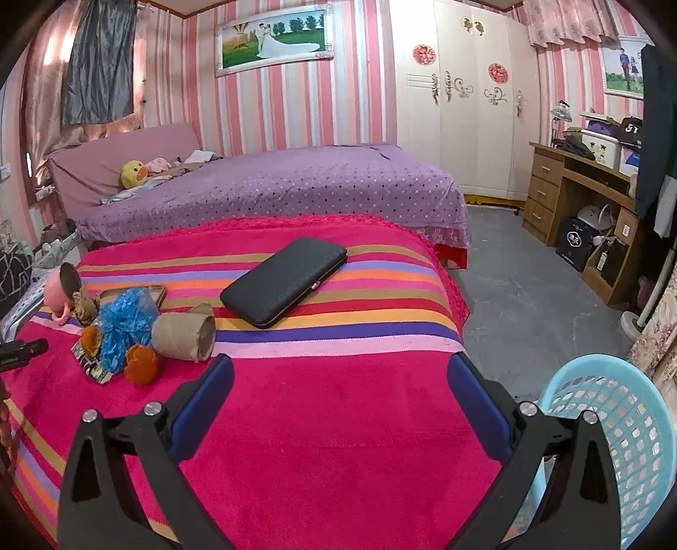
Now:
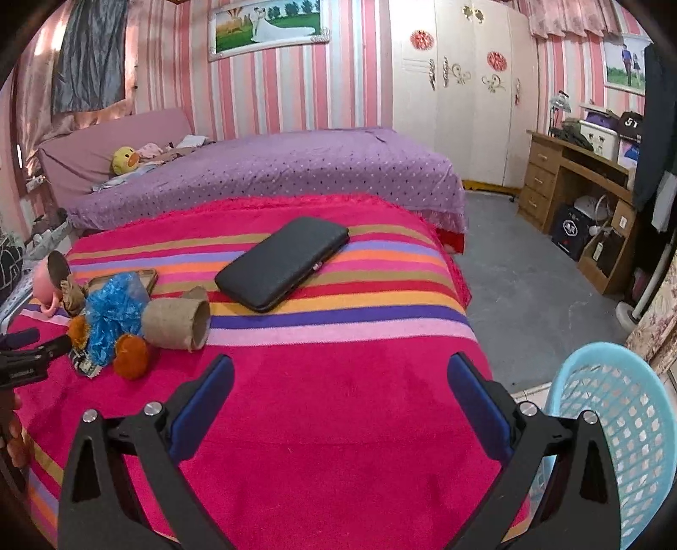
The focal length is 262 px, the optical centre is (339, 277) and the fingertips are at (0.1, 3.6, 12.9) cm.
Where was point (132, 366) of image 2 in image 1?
[142, 374]
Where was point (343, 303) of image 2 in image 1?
[339, 320]
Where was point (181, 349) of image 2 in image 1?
[188, 359]
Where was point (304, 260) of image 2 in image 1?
[304, 279]
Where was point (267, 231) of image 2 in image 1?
[270, 251]
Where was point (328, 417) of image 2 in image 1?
[326, 420]
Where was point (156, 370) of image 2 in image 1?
[164, 378]
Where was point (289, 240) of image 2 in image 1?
[291, 259]
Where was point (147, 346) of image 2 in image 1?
[156, 356]
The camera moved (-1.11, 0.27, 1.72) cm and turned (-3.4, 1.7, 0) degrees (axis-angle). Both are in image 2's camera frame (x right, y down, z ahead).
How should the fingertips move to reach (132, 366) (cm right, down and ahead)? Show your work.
Match in image 1: (142, 374)
Lens distortion: too large to triangulate
Depth ≈ 15.1 cm
Right of the camera ≈ -16.6 cm
Down from the camera ≈ 7.1 cm
Offset = (right, down, depth) - fingertips = (-16.6, 7.1, 15.1) - (0.1, 3.6, 12.9) = (-16.7, 3.5, 2.2) cm
If I closed now, would that point be between the fingertips? no
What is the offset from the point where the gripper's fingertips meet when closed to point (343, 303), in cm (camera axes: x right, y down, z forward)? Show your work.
Match in image 1: (339, 320)
Lens distortion: small
With the camera's turn undone = (339, 320) rotated by (3.4, -1.7, 0) degrees = (331, 304)
Disparity in x = 331 - 343 = -12 px
Pixels from centre = 331 - 339 = -8 px
Depth = (focal length · move right - pixels from centre · move ahead) / disparity = (262 · (-1.11) - (-8) · 1.72) / (-12) = (-290.82 - (-13.76)) / (-12) = -277.06 / (-12) = 23.1 cm
Right of the camera = (x - centre x) · depth / focal length = (343 - 339) · 23.1 / 262 = 0.4 cm
Down from the camera = (y - centre y) · depth / focal length = (303 - 277) · 23.1 / 262 = 2.3 cm
Offset = (right, down, depth) - fingertips = (0.4, 2.3, 23.1) - (0.1, 3.6, 12.9) = (0.3, -1.3, 10.2) cm
If I closed now, would that point be between the fingertips? no
